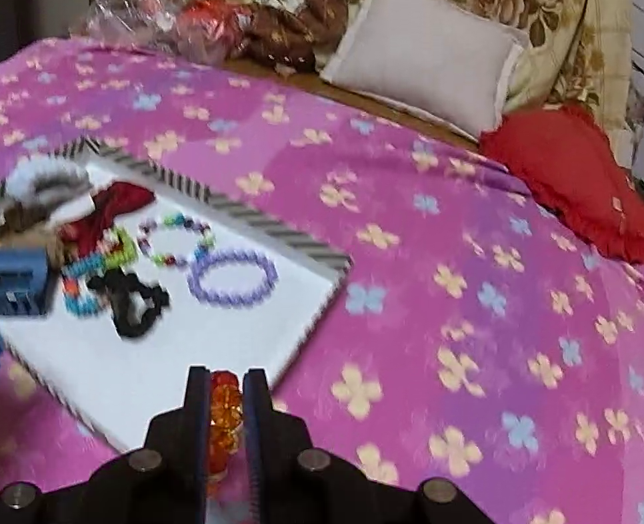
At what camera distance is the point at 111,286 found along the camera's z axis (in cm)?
27.6

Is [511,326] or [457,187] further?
[457,187]

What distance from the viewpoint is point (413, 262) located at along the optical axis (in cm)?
41.2

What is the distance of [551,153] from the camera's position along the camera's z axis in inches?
25.53

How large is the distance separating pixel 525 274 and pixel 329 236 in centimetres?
24.7

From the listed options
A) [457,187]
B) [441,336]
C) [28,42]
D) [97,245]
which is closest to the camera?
[97,245]

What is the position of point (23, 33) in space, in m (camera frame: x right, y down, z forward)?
(-1.258, -1.080, 1.259)

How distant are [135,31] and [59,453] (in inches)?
38.64

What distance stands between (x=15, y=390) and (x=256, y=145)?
0.382m

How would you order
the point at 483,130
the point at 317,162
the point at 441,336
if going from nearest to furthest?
the point at 441,336 → the point at 317,162 → the point at 483,130

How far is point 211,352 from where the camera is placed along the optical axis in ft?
0.923

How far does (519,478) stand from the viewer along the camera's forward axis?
26.3cm

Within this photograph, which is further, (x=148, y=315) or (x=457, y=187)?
(x=457, y=187)

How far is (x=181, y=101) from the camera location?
58.1 cm

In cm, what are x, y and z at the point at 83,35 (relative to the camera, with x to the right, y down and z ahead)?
(-57.6, -60.7, 80.5)

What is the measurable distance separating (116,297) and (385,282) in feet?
0.776

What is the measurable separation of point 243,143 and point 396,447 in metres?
0.380

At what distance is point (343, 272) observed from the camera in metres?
0.345

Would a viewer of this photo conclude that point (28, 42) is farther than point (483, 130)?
Yes

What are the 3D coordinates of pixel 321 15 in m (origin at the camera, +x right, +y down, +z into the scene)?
(0.032, -0.574, 0.837)

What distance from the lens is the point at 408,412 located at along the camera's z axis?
0.287 meters

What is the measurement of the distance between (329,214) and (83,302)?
0.264 m

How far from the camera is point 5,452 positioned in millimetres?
181
